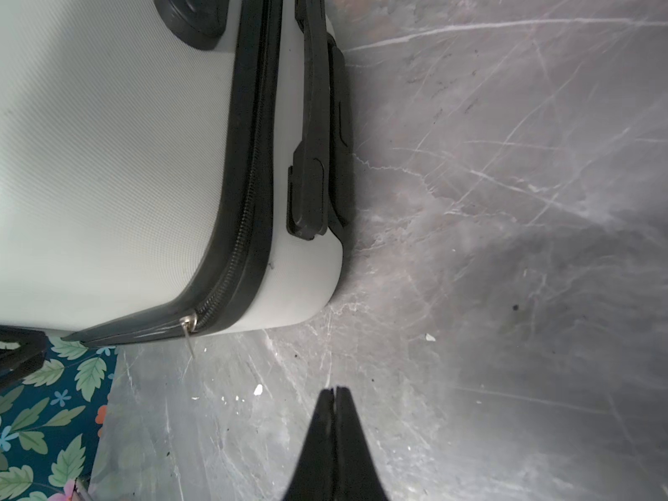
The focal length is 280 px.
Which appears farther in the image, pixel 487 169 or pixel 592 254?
pixel 487 169

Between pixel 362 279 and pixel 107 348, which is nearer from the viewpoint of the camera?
pixel 362 279

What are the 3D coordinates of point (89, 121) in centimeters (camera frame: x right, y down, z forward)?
(-7.3, -3.6, 8.3)

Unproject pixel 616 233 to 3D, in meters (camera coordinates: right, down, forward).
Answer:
(0.131, -0.007, 0.130)

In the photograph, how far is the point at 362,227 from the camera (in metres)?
0.23

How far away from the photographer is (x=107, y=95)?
8.6 cm

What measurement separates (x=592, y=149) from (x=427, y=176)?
87 mm

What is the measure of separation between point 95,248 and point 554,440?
0.20 metres

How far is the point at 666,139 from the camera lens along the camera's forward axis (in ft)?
0.41

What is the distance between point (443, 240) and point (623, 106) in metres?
0.10

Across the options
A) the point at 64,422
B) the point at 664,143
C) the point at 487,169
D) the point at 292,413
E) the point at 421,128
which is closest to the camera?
the point at 664,143

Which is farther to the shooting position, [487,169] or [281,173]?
[487,169]

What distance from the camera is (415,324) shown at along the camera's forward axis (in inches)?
7.20

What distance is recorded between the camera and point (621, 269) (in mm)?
126

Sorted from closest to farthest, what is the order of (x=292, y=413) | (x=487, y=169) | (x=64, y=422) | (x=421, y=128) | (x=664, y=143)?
1. (x=664, y=143)
2. (x=487, y=169)
3. (x=421, y=128)
4. (x=292, y=413)
5. (x=64, y=422)

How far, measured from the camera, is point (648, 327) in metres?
0.12

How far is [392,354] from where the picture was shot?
7.43 inches

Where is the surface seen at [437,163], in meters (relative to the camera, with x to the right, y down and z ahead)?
(0.074, -0.058, 0.197)

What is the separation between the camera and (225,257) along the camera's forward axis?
12.5 centimetres

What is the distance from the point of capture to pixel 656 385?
113 millimetres

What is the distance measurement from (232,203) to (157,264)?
0.04m

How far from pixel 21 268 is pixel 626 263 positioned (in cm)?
23.6

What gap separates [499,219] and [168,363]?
0.46 meters
